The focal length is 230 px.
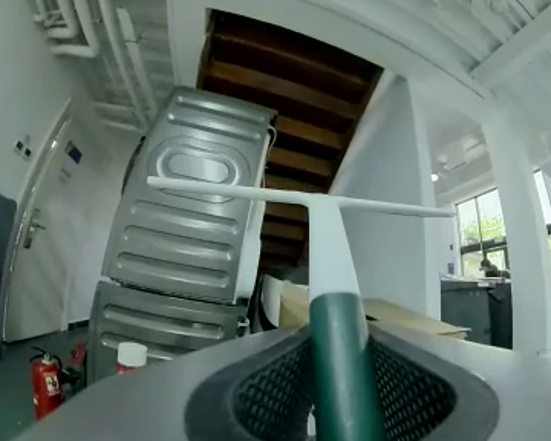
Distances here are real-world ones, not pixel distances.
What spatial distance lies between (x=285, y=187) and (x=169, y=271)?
1.44 metres

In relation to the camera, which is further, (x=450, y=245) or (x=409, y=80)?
(x=450, y=245)

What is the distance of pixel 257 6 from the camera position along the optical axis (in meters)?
1.03

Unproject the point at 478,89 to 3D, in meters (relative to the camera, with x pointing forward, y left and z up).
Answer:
(1.118, -1.418, 0.976)

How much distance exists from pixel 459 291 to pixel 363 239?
0.71 metres

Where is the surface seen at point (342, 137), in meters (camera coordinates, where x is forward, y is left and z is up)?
(1.799, -0.537, 0.704)

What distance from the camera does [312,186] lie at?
6.922 ft

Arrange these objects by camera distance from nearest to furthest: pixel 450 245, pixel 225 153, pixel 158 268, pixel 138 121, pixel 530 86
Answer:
1. pixel 158 268
2. pixel 225 153
3. pixel 530 86
4. pixel 138 121
5. pixel 450 245

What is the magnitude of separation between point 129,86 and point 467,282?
278.4 cm

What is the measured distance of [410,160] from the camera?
3.729ft

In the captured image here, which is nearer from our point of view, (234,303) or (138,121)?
(234,303)

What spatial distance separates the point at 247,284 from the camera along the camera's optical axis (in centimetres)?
86.0

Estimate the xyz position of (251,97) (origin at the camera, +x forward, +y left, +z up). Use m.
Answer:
(1.587, 0.199, 0.890)

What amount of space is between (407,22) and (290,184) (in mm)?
1570

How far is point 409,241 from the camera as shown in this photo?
40.98 inches

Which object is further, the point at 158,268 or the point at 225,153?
the point at 225,153

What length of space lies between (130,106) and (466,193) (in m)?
5.02

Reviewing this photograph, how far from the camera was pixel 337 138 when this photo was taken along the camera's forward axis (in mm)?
1791

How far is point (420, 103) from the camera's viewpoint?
120.4 cm

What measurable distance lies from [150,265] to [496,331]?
199.0cm

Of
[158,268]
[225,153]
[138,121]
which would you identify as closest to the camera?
[158,268]

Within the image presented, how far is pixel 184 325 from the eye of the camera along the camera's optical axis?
28.60 inches

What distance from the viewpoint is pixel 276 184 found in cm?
203.8
